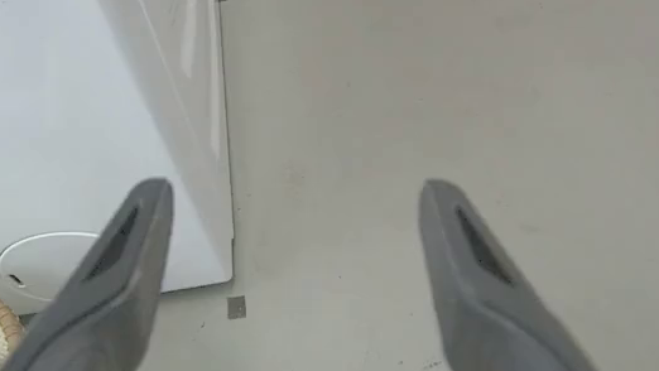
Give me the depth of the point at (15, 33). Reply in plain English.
It's 28.7 cm away.

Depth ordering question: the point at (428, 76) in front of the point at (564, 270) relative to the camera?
No

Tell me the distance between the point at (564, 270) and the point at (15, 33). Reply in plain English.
Close to 45.2 cm.

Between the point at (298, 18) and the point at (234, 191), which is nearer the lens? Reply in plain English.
Should be the point at (234, 191).

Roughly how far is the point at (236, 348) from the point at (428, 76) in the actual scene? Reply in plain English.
I'd say 35.3 cm.

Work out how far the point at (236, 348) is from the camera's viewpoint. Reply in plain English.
Estimated at 51.8 cm.

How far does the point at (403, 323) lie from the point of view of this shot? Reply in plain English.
The depth is 52.0 cm.

